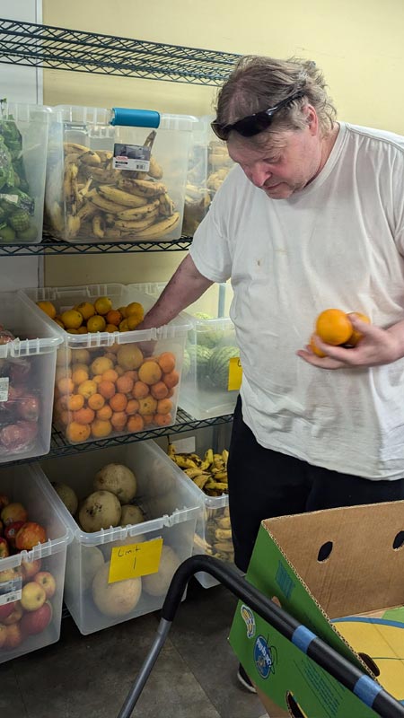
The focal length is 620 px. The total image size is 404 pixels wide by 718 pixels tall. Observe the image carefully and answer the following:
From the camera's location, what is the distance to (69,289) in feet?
6.82

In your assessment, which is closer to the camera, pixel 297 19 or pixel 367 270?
pixel 367 270

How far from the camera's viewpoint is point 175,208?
182cm

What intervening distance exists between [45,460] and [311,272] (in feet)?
4.43

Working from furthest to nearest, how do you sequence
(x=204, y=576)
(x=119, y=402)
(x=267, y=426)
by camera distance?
(x=204, y=576)
(x=119, y=402)
(x=267, y=426)

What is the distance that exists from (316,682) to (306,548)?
1.05 feet

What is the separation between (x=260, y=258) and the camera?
1.41 metres

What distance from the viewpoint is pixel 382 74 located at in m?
2.52

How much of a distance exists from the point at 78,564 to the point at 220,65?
1643mm

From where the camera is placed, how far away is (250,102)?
1.18 metres

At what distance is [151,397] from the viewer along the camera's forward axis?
72.9 inches

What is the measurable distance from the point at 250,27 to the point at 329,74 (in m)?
0.40

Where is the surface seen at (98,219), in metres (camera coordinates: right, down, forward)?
(-0.28, -0.38, 1.67)

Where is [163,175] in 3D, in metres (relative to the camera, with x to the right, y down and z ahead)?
(-0.11, -0.52, 1.77)

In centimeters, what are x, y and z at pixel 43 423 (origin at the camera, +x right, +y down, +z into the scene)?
(-44, 18, 172)

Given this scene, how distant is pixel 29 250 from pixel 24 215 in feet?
0.78

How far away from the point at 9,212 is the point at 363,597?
123 cm

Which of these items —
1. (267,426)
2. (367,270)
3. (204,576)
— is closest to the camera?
(367,270)

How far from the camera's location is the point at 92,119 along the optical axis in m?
1.63

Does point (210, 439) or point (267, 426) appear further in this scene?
point (210, 439)

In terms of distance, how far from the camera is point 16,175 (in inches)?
61.7

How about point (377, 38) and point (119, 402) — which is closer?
point (119, 402)

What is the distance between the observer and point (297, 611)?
0.96m
